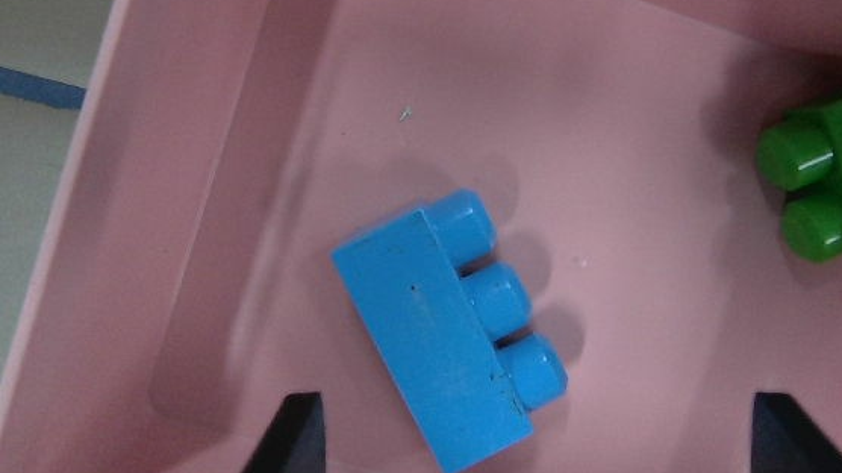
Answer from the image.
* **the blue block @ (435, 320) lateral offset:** Left 3.3 centimetres.
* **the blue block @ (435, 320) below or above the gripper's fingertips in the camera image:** Above.
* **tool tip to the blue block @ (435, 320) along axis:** 9.8 centimetres.
